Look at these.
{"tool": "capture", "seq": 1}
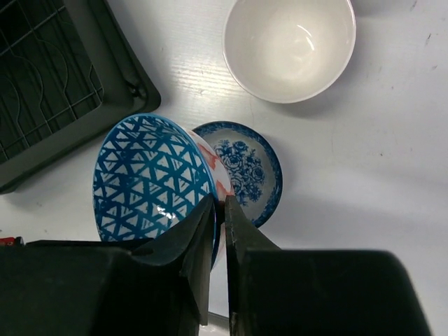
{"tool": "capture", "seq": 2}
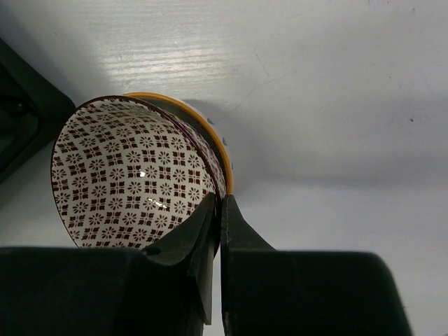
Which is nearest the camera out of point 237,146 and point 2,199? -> point 237,146
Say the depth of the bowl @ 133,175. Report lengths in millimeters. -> 197 millimeters
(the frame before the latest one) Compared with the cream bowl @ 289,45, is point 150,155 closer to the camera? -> yes
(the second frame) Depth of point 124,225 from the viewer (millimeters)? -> 191 millimeters
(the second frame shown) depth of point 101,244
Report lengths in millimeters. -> 181 millimeters
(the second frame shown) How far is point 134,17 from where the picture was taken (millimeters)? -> 205 millimeters
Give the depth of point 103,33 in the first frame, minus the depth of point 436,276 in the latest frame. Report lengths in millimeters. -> 62 millimeters
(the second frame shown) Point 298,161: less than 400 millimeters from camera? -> yes
